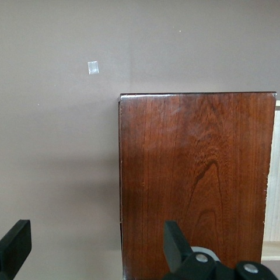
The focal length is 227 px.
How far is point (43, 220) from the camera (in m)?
0.615
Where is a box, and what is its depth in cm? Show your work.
Location: (195, 181)
Edges: (119, 187), (267, 184)
Apparent size = sqrt((267 - 119)**2 + (187 - 184)**2) = 148 px
Real size ~ 25.6 cm
Distance = focal length * real size / apparent size = 227 * 25.6 / 148 = 39.3 cm
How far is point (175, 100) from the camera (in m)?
0.366
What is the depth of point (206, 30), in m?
0.546
